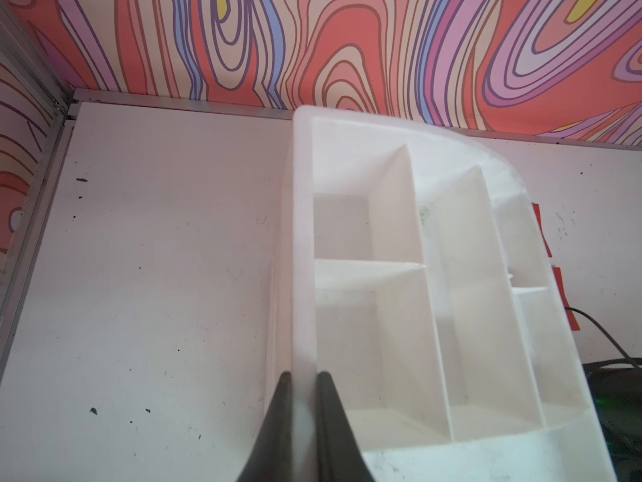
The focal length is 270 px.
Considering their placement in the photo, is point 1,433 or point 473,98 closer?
point 1,433

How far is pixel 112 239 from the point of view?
1.090 feet

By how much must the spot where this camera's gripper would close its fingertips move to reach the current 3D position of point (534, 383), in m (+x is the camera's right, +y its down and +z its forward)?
(0.124, 0.025, 0.063)

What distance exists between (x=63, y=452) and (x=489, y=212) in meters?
0.439

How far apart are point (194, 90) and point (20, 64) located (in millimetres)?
221

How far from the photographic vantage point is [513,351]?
0.166m

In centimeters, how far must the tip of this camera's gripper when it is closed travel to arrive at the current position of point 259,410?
26.3

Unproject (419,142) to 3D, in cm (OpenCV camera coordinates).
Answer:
(6.0, -5.7, 17.1)

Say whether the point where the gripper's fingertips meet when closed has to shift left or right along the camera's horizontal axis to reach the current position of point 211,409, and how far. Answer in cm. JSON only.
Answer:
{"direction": "left", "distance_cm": 11.9}

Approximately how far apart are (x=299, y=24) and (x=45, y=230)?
41.9 centimetres

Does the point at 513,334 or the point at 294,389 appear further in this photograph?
the point at 513,334

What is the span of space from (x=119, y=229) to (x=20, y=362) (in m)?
0.164

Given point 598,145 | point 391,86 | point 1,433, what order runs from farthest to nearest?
point 598,145
point 391,86
point 1,433

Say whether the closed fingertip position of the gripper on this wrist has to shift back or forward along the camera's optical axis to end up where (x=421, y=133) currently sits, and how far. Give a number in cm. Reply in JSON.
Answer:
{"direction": "forward", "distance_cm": 7.1}

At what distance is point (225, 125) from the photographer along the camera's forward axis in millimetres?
425

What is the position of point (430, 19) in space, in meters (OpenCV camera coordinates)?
(0.150, -0.286, 0.378)

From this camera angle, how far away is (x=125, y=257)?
0.329 metres

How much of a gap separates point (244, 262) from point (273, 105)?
280mm

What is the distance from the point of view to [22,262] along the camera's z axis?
32.1 centimetres

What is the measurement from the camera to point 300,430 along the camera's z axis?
0.083 m

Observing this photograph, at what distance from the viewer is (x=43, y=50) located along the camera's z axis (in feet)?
1.151

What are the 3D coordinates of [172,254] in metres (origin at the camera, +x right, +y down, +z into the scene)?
(-0.197, 0.017, 0.343)

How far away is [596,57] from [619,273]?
0.340 m

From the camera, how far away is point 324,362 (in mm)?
163

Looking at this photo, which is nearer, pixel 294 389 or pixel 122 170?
pixel 294 389

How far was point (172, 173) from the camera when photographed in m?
0.379

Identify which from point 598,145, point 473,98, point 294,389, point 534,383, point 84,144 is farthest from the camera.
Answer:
point 598,145
